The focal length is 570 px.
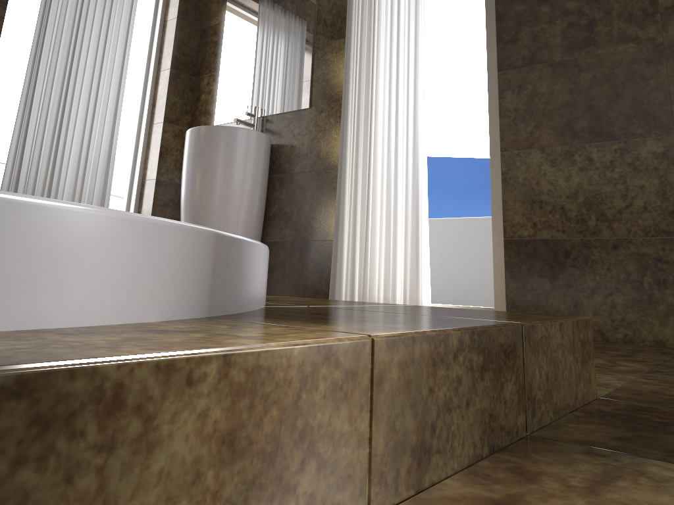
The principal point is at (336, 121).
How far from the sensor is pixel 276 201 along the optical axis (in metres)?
3.08

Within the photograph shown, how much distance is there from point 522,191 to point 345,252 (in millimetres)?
880

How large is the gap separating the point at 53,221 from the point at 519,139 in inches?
85.5

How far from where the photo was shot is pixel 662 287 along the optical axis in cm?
192

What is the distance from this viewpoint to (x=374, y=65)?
2.86 m

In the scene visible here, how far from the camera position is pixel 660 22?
2.13 metres

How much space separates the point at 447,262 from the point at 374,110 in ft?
9.30

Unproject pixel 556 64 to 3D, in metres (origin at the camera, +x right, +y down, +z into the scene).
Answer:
(0.90, -0.24, 2.33)

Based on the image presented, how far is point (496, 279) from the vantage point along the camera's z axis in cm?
237

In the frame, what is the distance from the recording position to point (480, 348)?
590 millimetres

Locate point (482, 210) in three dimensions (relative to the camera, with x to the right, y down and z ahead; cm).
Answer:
(427, 260, 1672)

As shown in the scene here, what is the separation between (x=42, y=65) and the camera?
294cm

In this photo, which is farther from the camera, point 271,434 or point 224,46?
point 224,46

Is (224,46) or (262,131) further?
(224,46)

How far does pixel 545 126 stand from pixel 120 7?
2460 mm

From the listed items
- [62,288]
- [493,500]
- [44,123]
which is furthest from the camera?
[44,123]

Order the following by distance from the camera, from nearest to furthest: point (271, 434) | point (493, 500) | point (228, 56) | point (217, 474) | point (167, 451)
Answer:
1. point (167, 451)
2. point (217, 474)
3. point (271, 434)
4. point (493, 500)
5. point (228, 56)

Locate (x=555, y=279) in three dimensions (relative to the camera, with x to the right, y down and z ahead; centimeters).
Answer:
(82, 59, 213)

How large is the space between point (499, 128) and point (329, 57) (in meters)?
1.03

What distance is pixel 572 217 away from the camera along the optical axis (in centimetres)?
215

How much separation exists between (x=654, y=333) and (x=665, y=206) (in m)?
0.43

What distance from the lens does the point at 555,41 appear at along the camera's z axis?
2.36 meters

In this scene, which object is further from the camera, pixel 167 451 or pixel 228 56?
pixel 228 56
